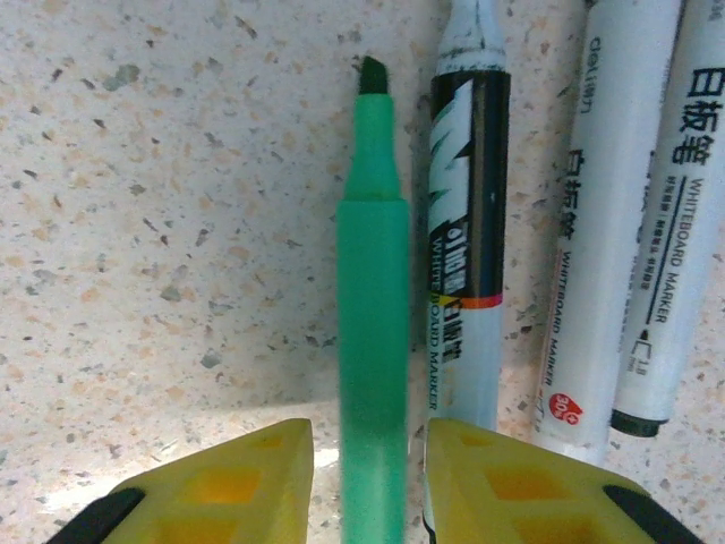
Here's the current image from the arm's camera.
- depth of the green highlighter at (372, 283)
- Approx. 8.7 cm.
- What depth does the camera see the surface at (148, 130) at?
- Approx. 8.8 cm.
- The surface at (420, 210) — depth?
- Approx. 9.8 cm.
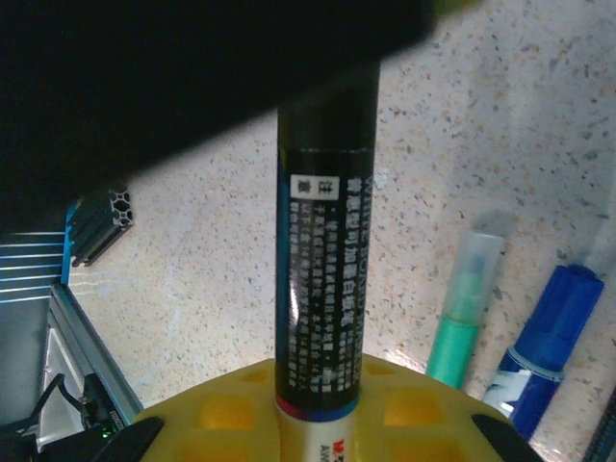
- depth of the held pen at (325, 241)
- Approx. 5.8 cm.
- What depth does the camera see the surface at (552, 89) at?
- Approx. 13.4 cm.
- The surface at (91, 235) — depth?
- Approx. 41.9 cm.
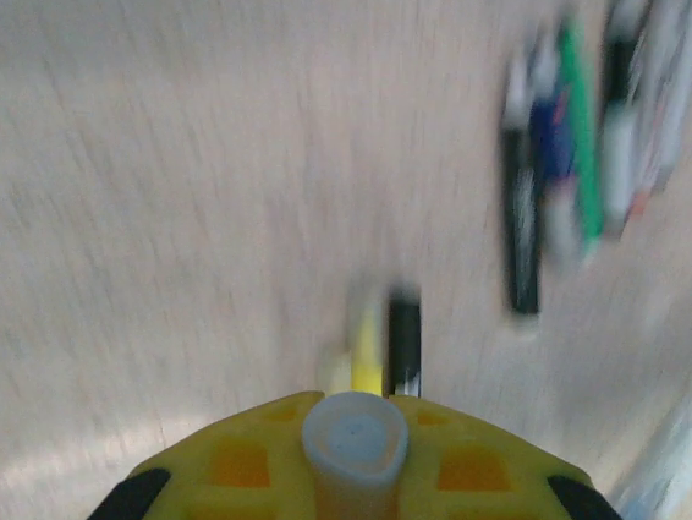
- depth of the pale cap at (352, 434)
- Approx. 7.2 cm.
- What depth does the camera see the surface at (521, 371) at?
- Approx. 27.1 cm.
- The surface at (537, 40) — depth?
- Approx. 22.6 cm.
